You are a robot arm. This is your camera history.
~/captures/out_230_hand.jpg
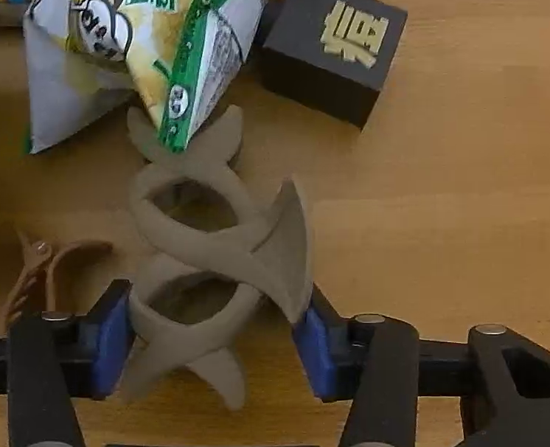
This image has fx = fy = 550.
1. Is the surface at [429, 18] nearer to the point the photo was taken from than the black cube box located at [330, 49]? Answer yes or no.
no
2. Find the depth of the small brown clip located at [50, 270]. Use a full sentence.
The distance between the lens and the small brown clip located at [50, 270] is 170 millimeters.
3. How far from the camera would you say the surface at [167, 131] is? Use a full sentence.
The z-distance from the camera to the surface at [167, 131] is 140 millimeters.
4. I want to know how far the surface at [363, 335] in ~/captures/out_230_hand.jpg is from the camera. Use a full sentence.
From the look of it, the surface at [363, 335] in ~/captures/out_230_hand.jpg is 99 millimeters from the camera.
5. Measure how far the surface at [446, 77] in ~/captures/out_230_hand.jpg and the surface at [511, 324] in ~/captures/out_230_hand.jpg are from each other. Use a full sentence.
The vector from the surface at [446, 77] in ~/captures/out_230_hand.jpg to the surface at [511, 324] in ~/captures/out_230_hand.jpg has a length of 93 millimeters.
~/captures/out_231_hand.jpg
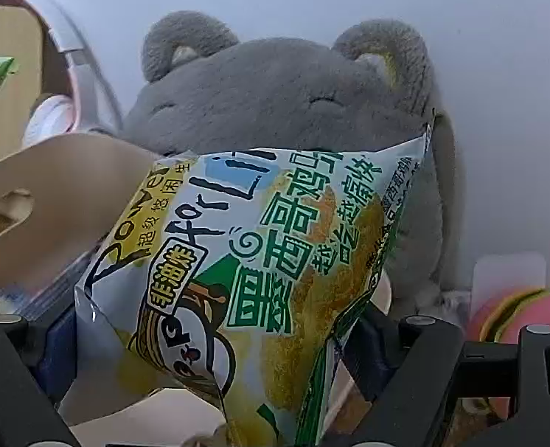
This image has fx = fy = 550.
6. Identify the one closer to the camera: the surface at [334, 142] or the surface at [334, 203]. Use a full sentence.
Comparing how far the surface at [334, 142] and the surface at [334, 203] are from the camera, the nearer is the surface at [334, 203].
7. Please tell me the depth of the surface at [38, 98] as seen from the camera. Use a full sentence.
Along the camera's viewing axis, the surface at [38, 98] is 444 millimeters out.
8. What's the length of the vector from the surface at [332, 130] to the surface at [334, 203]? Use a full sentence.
The 3D distance between the surface at [332, 130] and the surface at [334, 203] comes to 265 millimeters.
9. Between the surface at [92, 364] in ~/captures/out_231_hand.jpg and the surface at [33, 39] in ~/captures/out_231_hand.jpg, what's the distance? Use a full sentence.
The direct distance between the surface at [92, 364] in ~/captures/out_231_hand.jpg and the surface at [33, 39] in ~/captures/out_231_hand.jpg works out to 409 millimeters.
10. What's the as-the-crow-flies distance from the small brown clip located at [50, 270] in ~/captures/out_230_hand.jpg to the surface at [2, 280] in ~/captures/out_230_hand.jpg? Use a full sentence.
The small brown clip located at [50, 270] in ~/captures/out_230_hand.jpg and the surface at [2, 280] in ~/captures/out_230_hand.jpg are 23 millimeters apart.
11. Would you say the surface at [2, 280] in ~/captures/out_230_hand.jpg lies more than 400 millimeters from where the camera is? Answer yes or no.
no
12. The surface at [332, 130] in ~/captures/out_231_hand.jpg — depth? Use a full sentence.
From where the picture was taken, the surface at [332, 130] in ~/captures/out_231_hand.jpg is about 363 millimeters away.
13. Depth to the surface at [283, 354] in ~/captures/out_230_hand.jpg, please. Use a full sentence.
The surface at [283, 354] in ~/captures/out_230_hand.jpg appears at a camera distance of 173 millimeters.
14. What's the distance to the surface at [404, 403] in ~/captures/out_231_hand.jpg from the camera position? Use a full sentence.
Looking through the camera, the surface at [404, 403] in ~/captures/out_231_hand.jpg is about 72 millimeters away.
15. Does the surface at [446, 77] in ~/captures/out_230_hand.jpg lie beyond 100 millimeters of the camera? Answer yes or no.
yes
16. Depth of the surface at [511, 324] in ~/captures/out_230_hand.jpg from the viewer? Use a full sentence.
The surface at [511, 324] in ~/captures/out_230_hand.jpg has a depth from the camera of 177 millimeters.
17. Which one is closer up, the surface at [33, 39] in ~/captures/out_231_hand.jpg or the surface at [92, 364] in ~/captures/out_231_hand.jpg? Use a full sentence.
Measured from the camera, the closer of the surface at [33, 39] in ~/captures/out_231_hand.jpg and the surface at [92, 364] in ~/captures/out_231_hand.jpg is the surface at [92, 364] in ~/captures/out_231_hand.jpg.
